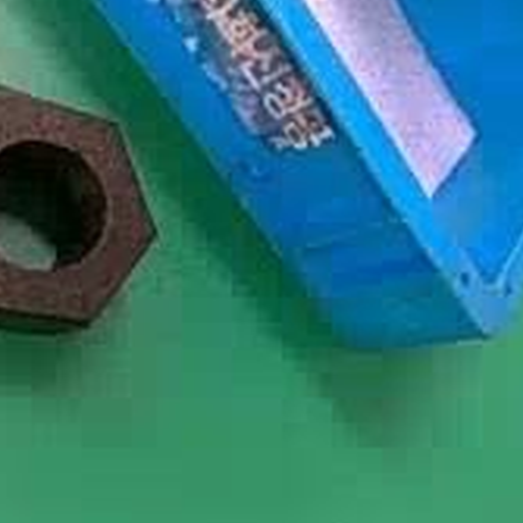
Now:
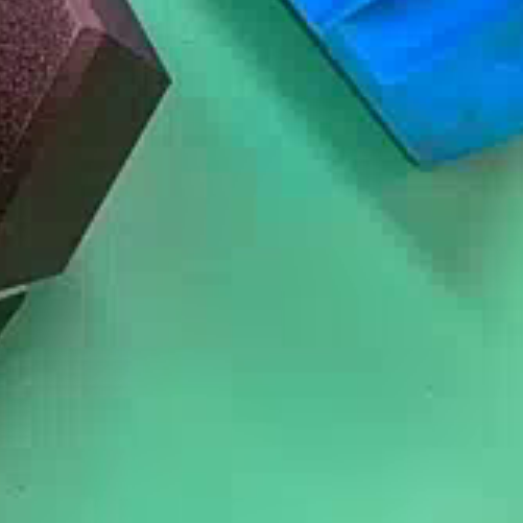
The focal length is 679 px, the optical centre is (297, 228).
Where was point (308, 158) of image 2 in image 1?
[263, 346]
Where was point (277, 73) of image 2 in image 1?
[246, 282]
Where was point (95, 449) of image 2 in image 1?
out of view
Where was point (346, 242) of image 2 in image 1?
[285, 410]
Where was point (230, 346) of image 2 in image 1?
[191, 492]
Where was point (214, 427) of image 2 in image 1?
out of view
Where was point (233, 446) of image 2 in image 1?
out of view
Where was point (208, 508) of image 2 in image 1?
out of view
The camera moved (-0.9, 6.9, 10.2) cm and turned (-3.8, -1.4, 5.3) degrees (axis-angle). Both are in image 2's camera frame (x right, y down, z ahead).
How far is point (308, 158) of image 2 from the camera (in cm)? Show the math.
Match in image 1: (263, 346)
Lens distortion: small
Without the rotation = (263, 346) rotated by (3.8, 1.4, -5.3) degrees = (289, 302)
Parallax in y = 302 − 158 = 144 px
Pixels from centre = 302 − 228 = 74 px
Depth = (focal length × move down − pixels from centre × move ahead) / parallax = (679 × 6.9 − 74 × 10.2) / 144 = (4685.1 − 754.8) / 144 = 3930.3 / 144 = 27.3 cm
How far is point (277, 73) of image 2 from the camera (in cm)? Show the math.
Match in image 1: (246, 282)
Lens distortion: small
Without the rotation = (246, 282) rotated by (3.8, 1.4, -5.3) degrees = (266, 241)
Parallax in y = 241 − 73 = 168 px
Pixels from centre = 241 − 228 = 13 px
Depth = (focal length × move down − pixels from centre × move ahead) / parallax = (679 × 6.9 − 13 × 10.2) / 168 = (4685.1 − 132.6) / 168 = 4552.5 / 168 = 27.1 cm
